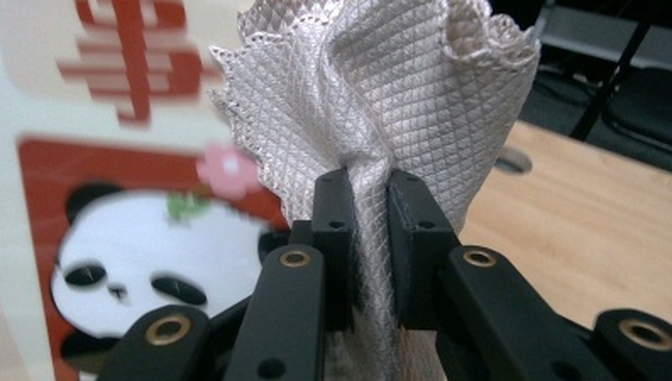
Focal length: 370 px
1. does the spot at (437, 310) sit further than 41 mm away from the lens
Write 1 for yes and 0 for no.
1
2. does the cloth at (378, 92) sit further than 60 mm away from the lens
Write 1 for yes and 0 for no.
1
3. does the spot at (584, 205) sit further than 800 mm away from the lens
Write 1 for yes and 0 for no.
0
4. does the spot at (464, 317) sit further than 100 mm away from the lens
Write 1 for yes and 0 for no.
0
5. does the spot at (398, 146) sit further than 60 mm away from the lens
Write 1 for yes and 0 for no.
1
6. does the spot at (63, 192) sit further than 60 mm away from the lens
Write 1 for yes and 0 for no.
1
